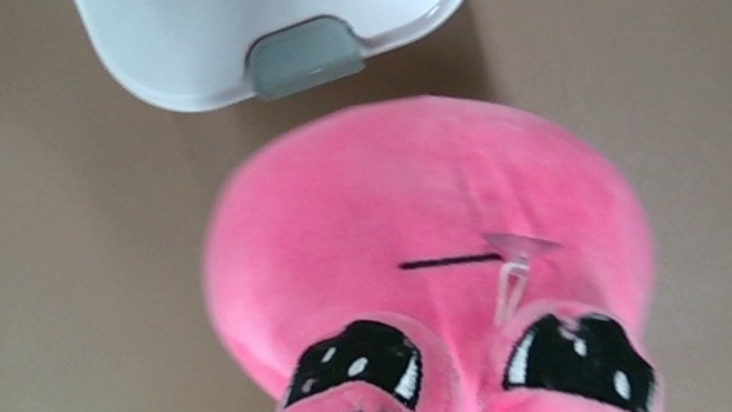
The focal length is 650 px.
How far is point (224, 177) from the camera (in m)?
0.544
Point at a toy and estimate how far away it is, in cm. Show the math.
Location: (429, 261)
Endpoints: (203, 272), (645, 313)
Size in pixels = √((645 − 203)² + (313 − 272)²) = 444 px
True size ≈ 15.3 cm
Depth = focal length × true size / size in pixels = 650 × 15.3 / 444 = 22.4 cm
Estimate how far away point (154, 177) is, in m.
0.551
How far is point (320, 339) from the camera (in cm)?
20.5
